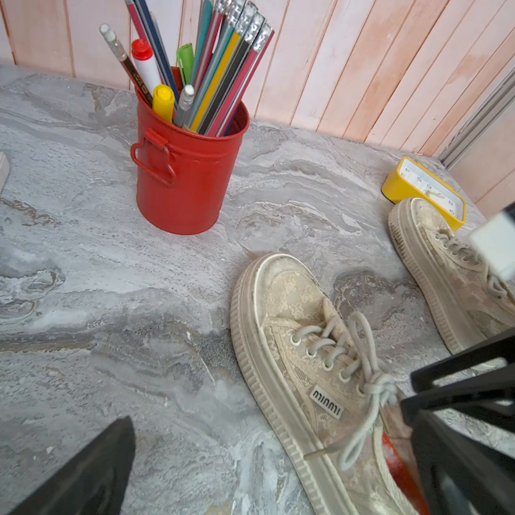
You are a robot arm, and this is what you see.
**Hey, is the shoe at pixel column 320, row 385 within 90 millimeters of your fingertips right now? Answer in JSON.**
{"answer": false}

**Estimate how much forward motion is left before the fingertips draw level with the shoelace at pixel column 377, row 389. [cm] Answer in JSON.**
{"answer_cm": 6.7}

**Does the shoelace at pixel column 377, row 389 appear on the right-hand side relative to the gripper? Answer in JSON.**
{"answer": true}

